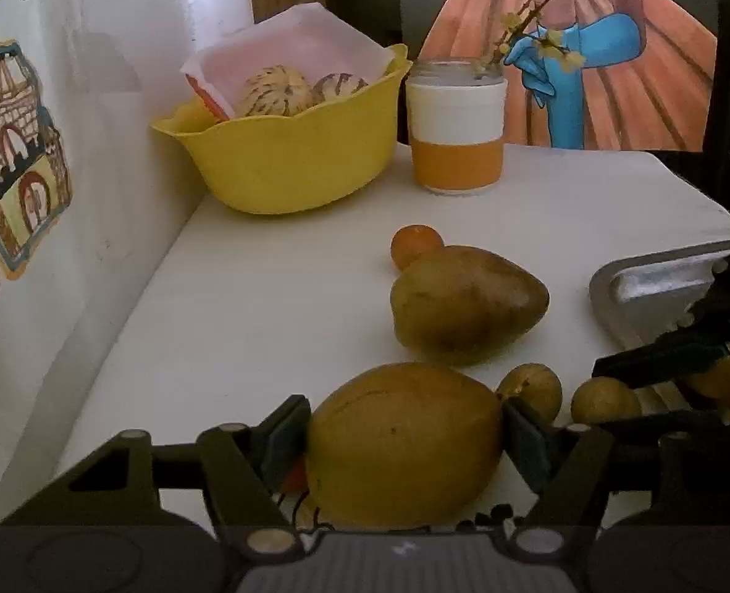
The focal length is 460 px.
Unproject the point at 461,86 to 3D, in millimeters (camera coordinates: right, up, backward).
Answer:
(70, 158, -313)

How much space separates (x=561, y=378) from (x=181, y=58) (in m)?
0.423

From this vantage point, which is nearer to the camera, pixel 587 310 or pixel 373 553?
pixel 373 553

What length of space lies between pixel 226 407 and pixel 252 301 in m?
0.083

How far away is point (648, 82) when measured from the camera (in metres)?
0.625

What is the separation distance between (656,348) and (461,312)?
8.0cm

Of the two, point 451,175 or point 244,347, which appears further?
point 451,175

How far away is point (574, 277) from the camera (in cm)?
25.7

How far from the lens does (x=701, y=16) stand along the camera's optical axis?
0.540 meters

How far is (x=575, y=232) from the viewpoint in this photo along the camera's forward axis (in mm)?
301

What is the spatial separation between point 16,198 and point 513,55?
2.246ft

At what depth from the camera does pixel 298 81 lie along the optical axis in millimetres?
284

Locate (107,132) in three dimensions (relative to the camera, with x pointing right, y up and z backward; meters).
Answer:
(-0.172, 0.107, -0.253)

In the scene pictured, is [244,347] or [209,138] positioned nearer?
[244,347]

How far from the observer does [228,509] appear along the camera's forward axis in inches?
2.77

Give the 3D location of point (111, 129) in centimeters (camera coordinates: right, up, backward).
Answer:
(-17.3, 11.1, -26.0)

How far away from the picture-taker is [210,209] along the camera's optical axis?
39.9 cm

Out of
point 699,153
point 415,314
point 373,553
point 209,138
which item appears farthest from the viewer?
point 699,153

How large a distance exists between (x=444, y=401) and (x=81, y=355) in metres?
0.196

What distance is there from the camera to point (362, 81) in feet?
1.001

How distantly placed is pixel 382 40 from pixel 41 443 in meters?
0.656

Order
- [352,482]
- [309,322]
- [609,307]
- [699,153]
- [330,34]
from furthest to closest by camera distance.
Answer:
[699,153]
[330,34]
[309,322]
[609,307]
[352,482]

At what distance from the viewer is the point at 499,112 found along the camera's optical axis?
1.107ft
